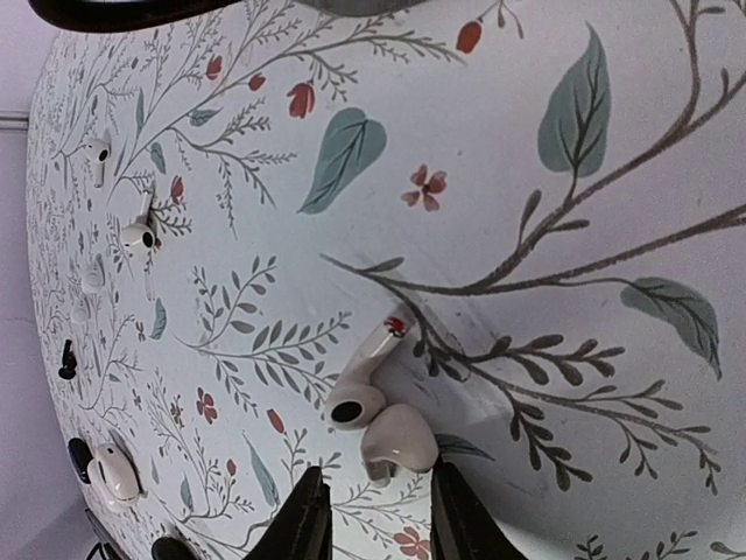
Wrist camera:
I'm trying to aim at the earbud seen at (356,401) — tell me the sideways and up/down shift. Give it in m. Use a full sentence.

For the TCP to aim directly at the earbud seen at (356,401), the required in-plane correction is 0.006 m left and 0.017 m up.

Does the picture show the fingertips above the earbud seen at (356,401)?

No.

